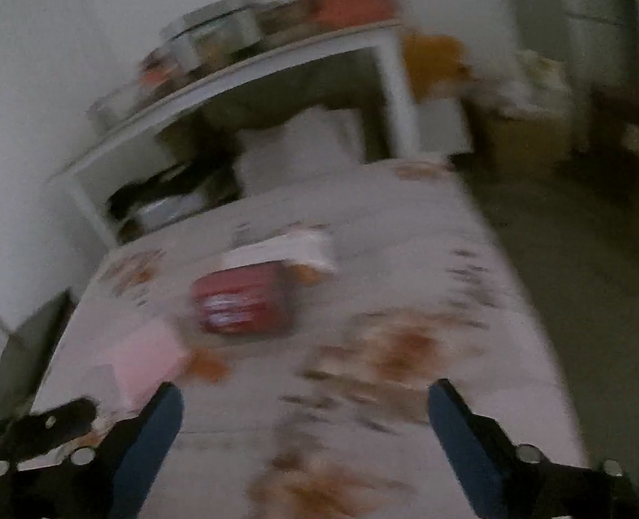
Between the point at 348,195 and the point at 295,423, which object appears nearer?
the point at 295,423

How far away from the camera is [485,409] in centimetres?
17.0

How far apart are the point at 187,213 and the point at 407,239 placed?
37.95 inches

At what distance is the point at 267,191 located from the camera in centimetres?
54.8

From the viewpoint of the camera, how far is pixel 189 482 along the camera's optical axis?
18.2cm

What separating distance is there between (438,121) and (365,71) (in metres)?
0.44

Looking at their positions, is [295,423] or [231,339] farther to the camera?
[231,339]

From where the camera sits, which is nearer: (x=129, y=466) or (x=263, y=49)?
(x=129, y=466)

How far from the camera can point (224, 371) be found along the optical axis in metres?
0.26

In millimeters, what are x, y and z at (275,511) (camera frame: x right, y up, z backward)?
(-25, -147, -155)

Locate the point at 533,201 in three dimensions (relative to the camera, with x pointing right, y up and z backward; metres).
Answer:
(0.809, 0.242, -1.080)

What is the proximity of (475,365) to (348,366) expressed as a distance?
9.0cm

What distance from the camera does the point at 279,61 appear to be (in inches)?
25.97

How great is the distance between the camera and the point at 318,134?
1290 millimetres

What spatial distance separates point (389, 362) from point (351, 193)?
0.903 feet

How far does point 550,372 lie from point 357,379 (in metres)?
0.14

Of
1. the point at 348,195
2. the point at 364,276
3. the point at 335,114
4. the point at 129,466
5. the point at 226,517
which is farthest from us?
the point at 335,114

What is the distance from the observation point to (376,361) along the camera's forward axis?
0.23 meters

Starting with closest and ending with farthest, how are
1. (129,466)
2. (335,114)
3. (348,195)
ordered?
(129,466), (348,195), (335,114)

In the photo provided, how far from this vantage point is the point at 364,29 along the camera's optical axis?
1.969ft

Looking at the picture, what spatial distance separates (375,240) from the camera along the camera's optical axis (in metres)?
0.34

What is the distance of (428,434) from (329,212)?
0.996ft

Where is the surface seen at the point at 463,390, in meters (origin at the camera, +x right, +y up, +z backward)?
(0.092, -0.080, -0.185)
